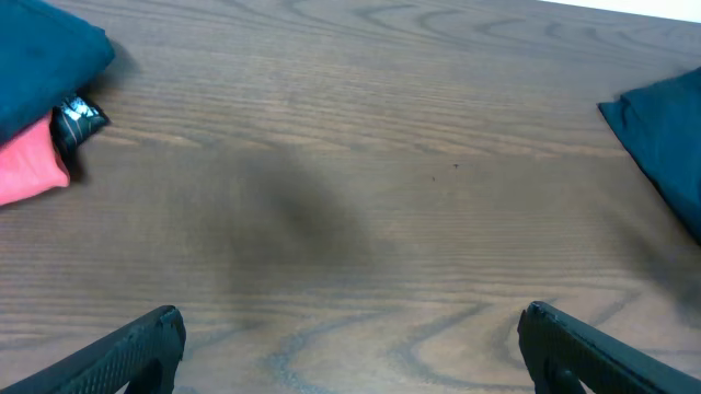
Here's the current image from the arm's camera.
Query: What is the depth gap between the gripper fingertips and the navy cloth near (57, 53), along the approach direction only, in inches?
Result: ~10.0 in
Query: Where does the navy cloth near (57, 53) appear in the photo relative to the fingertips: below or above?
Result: Above
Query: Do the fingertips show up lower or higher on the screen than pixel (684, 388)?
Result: Higher
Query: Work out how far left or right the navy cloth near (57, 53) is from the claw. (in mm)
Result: Left: 254 mm
